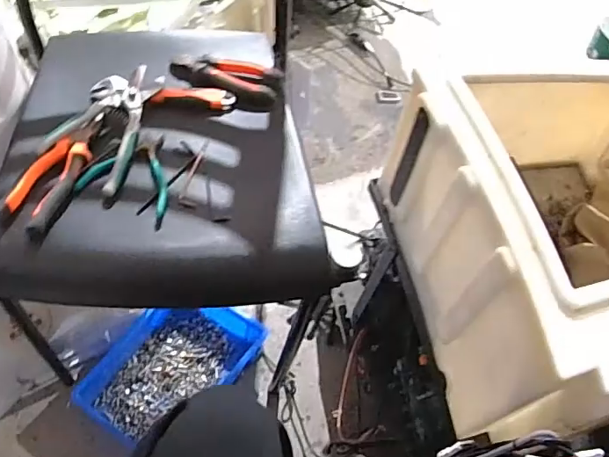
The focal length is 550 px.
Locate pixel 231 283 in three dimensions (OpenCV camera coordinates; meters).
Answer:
(-0.078, 0.059, 0.579)

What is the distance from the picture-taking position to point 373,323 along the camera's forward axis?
778mm

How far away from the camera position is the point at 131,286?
562 mm

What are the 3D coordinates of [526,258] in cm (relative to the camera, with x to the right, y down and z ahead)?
(19.1, 2.3, 43.4)

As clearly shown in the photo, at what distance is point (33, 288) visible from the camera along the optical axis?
1.790 ft

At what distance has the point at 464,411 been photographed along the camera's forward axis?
53.8 centimetres

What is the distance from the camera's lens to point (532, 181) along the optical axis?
77.0cm

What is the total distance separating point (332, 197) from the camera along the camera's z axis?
119.3cm

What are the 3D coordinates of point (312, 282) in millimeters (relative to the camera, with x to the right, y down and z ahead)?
(10, 59, 602)

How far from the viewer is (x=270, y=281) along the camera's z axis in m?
0.587

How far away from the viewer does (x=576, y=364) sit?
15.38 inches

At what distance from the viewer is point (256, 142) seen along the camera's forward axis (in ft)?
2.195
